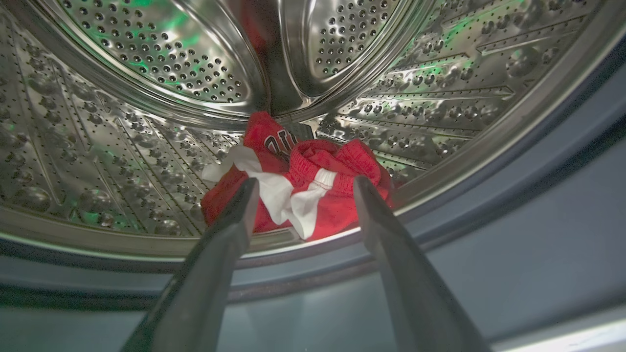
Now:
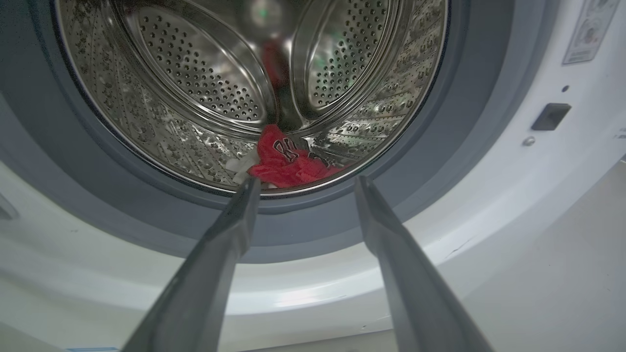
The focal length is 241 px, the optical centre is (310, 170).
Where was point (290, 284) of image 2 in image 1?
out of view
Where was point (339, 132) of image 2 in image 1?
[354, 113]
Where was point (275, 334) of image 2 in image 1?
out of view
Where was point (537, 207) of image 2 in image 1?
out of view
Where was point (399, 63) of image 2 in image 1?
[444, 9]
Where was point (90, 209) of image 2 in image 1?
out of view
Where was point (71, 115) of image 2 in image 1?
out of view
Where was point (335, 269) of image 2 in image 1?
out of view
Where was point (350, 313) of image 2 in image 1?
out of view
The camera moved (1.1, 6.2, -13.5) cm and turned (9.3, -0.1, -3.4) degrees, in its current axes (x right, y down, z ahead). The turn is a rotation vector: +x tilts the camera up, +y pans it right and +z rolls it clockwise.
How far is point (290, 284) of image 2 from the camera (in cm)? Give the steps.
Match in image 1: out of view, so can't triangulate
Depth by eye ≈ 29.1 cm
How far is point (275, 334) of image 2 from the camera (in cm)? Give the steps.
Match in image 1: out of view, so can't triangulate
Depth by eye ≈ 35.6 cm
